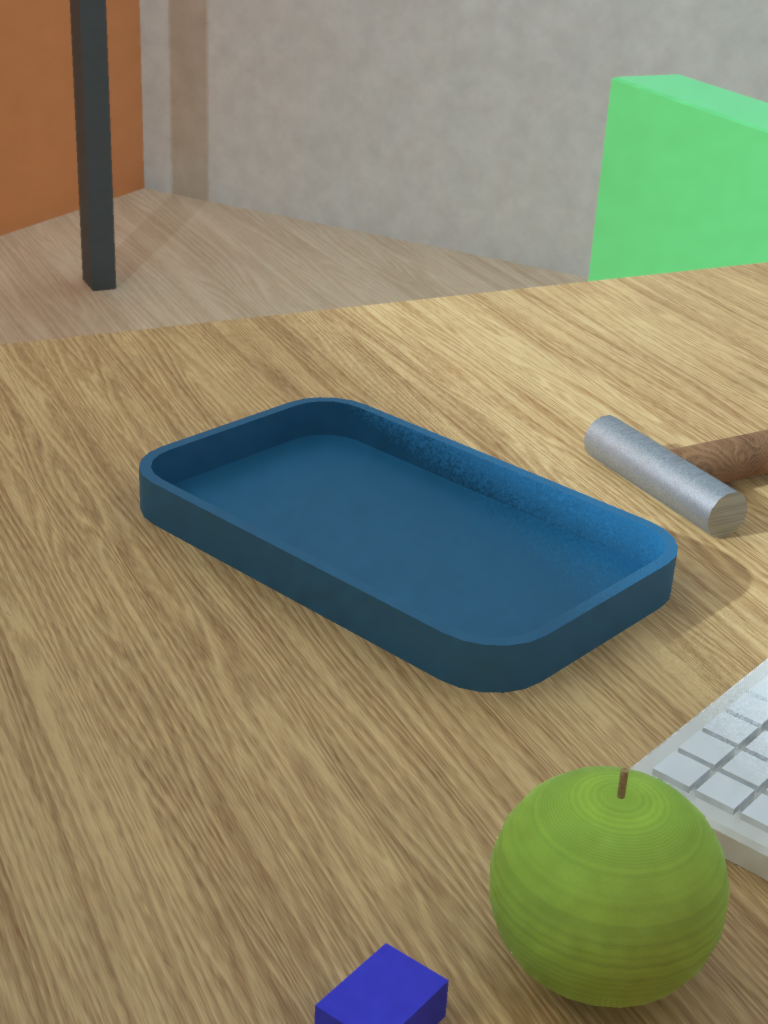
As for the tray at (412,539) and point (397,1010), the farther away is the tray at (412,539).
Checking point (179,885) against point (174,434), the one with less depth is point (179,885).
Of point (489,355) and the hammer at (683,471), the more remote from the camera is point (489,355).
Looking at point (378,431) and point (539,334), what sits nearer the lens is point (378,431).
The depth of point (332,469) is 32 inches.
The vector from the tray at (412,539) to point (378,431) has a length of 4 inches.
